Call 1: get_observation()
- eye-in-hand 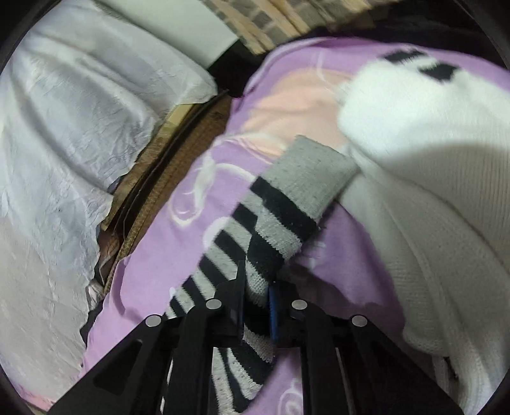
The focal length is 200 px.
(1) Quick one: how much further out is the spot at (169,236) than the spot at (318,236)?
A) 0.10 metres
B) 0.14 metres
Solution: A
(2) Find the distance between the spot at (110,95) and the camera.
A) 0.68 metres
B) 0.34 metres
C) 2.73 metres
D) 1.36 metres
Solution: B
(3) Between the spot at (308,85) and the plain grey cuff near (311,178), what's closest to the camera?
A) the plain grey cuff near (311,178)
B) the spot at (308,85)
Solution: A
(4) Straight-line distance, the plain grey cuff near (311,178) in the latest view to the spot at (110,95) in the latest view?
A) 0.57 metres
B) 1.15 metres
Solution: A
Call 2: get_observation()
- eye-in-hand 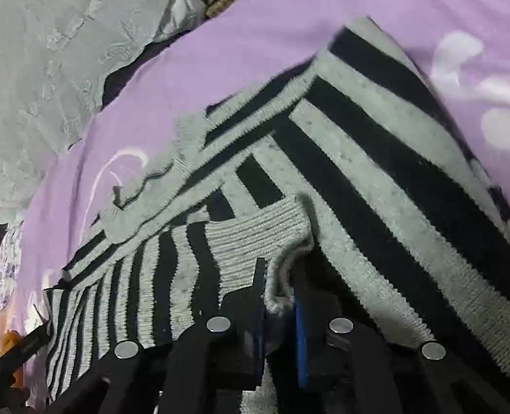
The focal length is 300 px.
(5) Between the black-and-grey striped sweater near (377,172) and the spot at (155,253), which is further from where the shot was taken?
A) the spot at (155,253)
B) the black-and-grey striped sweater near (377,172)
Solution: A
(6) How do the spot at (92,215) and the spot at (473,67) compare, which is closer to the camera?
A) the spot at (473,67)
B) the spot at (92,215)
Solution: A
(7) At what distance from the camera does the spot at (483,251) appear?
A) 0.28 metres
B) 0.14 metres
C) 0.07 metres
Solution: C
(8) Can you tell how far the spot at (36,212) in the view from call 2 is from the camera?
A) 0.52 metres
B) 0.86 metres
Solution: A
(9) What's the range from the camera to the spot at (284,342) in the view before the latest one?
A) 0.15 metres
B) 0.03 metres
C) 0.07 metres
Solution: C
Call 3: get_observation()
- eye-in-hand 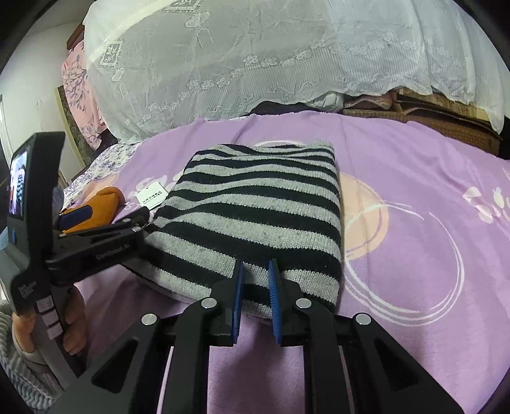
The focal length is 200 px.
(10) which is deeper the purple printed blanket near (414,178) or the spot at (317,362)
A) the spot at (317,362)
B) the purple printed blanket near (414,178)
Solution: B
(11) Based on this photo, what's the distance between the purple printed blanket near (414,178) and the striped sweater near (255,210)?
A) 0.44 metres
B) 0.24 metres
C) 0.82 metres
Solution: B
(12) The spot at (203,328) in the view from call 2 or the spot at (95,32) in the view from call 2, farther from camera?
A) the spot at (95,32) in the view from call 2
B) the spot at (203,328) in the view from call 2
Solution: A
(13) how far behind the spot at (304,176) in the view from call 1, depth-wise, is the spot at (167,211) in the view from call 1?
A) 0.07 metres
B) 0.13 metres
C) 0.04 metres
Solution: B
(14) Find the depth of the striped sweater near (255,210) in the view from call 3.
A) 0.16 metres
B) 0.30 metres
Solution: A
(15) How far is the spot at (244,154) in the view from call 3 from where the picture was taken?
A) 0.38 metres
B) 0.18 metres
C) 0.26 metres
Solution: C
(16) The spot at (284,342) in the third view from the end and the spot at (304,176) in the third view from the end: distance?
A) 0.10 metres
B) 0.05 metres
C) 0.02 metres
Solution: A
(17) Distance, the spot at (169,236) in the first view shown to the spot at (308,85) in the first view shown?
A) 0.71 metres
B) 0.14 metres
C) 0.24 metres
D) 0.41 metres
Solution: C
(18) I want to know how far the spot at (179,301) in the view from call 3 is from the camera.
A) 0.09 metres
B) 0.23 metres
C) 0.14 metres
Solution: C
